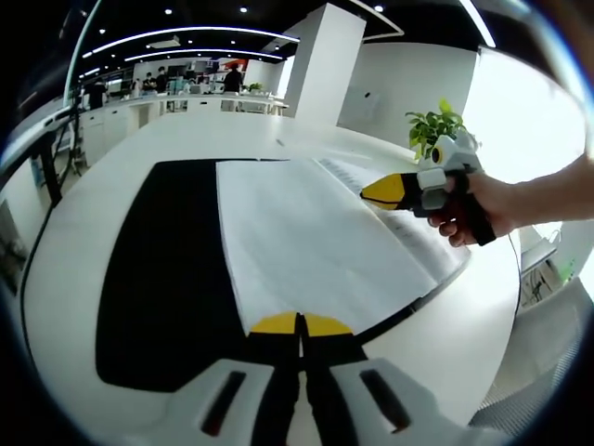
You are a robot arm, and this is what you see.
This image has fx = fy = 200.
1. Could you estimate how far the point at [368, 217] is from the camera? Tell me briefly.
Relative to the camera, the point at [368, 217] sits at a depth of 9.2 in.
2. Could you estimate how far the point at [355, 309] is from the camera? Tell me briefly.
Relative to the camera, the point at [355, 309] sits at a depth of 5.2 in.
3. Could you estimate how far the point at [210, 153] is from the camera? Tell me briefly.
Relative to the camera, the point at [210, 153] sits at a depth of 12.6 in.
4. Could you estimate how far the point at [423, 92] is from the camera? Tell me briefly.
Relative to the camera, the point at [423, 92] sits at a depth of 74.4 in.
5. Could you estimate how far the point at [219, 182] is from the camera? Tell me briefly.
Relative to the camera, the point at [219, 182] sits at a depth of 9.5 in.
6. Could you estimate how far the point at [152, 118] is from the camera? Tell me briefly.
Relative to the camera, the point at [152, 118] sits at a depth of 81.3 in.
